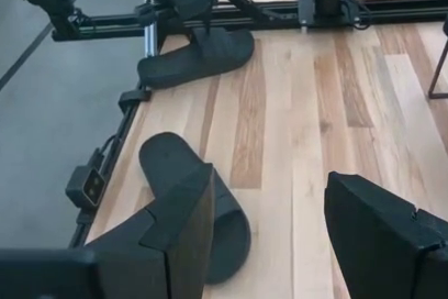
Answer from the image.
### What lateral correction lines the TCP up with the black slide at (169, 158)? Answer in a sentence.
The left/right gap between the gripper fingers and the black slide at (169, 158) measures 105 mm to the left.

### If the gripper moves 200 mm in the direction it points, is it still short of the black slide at (169, 158), or not? Return a boolean.
true

